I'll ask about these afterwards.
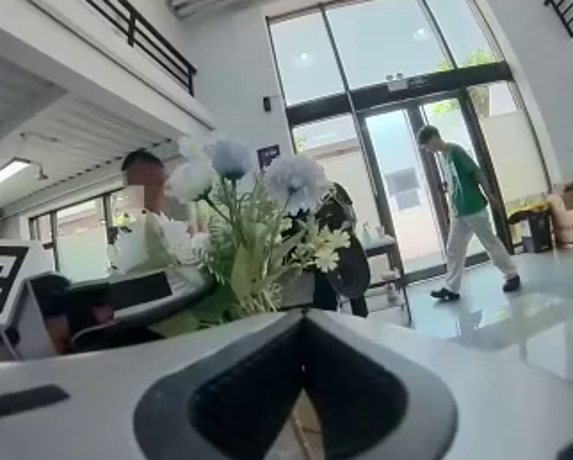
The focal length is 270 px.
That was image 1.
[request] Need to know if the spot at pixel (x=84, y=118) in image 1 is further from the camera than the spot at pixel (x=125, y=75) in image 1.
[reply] Yes
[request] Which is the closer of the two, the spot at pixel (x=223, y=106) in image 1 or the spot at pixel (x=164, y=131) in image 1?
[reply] The spot at pixel (x=164, y=131) in image 1 is closer.
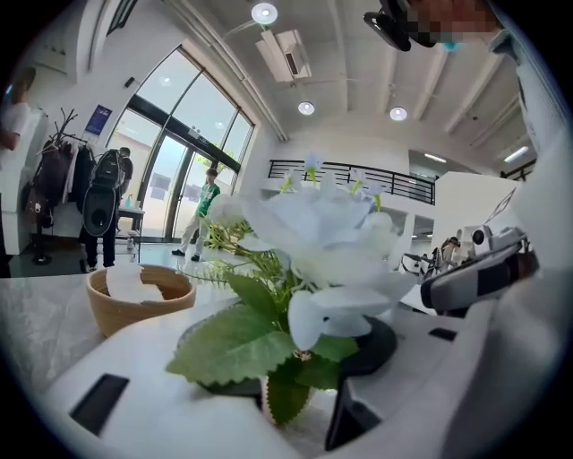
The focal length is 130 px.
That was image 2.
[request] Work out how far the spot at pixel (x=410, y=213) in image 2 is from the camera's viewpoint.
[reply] 3.37 m or so.
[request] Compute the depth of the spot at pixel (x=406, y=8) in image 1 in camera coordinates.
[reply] It's about 3.18 m away.
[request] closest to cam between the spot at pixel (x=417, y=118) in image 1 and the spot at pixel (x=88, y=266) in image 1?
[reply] The spot at pixel (x=417, y=118) in image 1 is the nearer one.
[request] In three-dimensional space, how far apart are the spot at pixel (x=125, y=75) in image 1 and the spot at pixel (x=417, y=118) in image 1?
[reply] Roughly 3.51 m in a straight line.
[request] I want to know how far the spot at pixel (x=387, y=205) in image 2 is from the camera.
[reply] Its depth is about 3.66 m.
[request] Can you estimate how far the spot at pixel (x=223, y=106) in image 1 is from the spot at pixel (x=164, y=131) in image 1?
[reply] roughly 1.11 m
